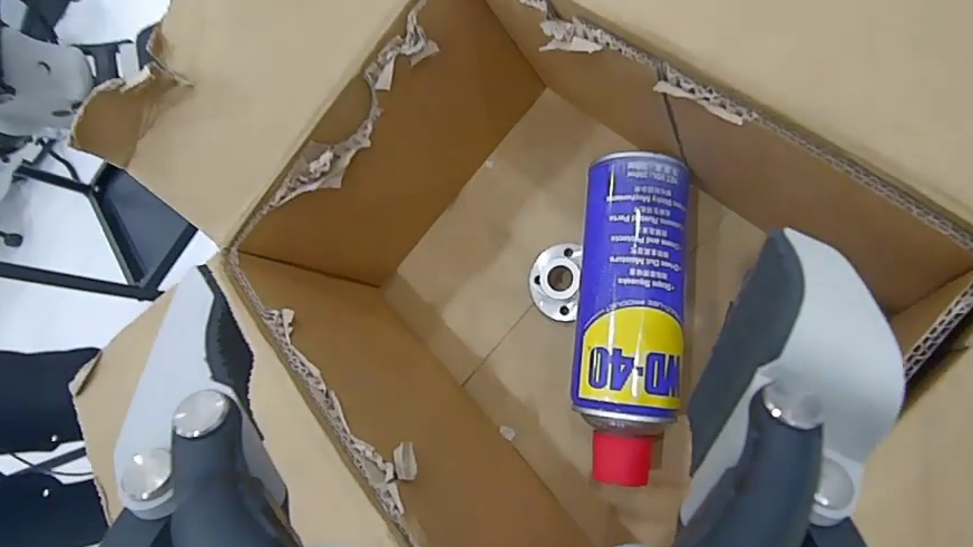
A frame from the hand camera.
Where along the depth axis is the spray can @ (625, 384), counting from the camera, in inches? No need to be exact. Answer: Looks like 12 inches.
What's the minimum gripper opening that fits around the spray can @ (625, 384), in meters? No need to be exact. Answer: That'd be about 0.06 meters.
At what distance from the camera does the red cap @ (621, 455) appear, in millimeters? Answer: Roughly 301 millimeters.
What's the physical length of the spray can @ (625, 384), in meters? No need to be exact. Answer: 0.19 meters end to end.
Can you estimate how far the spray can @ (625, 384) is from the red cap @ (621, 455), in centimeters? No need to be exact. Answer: My estimate is 4 centimeters.
